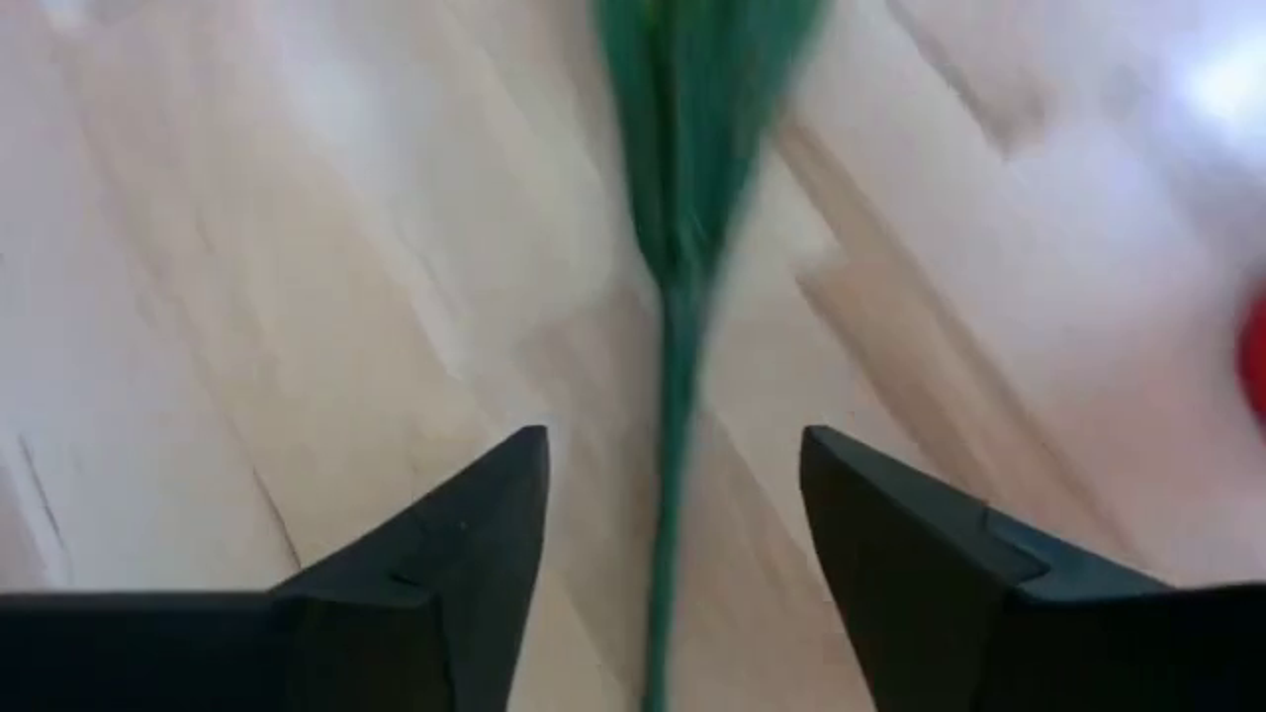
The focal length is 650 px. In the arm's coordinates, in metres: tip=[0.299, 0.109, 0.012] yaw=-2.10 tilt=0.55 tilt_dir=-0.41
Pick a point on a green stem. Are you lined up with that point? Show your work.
Green stem: at (673, 398)
Spot straight below the gripper: (690, 460)
Error right in the picture ≈ -0.003 m
Error up in the picture ≈ 0.012 m
Picture right, in the arm's axes = (cos(yaw), sin(yaw)) = (cos(-2.10), sin(-2.10)) = (-0.505, -0.863)
Picture up, in the arm's axes = (-sin(yaw), cos(yaw)) = (0.863, -0.505)
Move = error right · picture right + error up · picture up = -0.003 · (-0.505, -0.863) + 0.012 · (0.863, -0.505) = (0.012, -0.003) m
Target = tip + move = (0.299, 0.109) + (0.012, -0.003) = (0.311, 0.106) m
Distance to move = √(0.012² + (-0.003)²) = 0.012 m
Lined up (within 0.02 m)? 0.012 < 0.02, so yes
